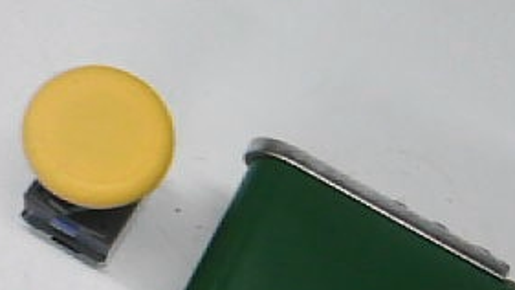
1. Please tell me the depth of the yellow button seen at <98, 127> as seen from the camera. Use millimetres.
~232 mm
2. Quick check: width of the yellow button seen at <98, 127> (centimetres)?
~3.7 cm
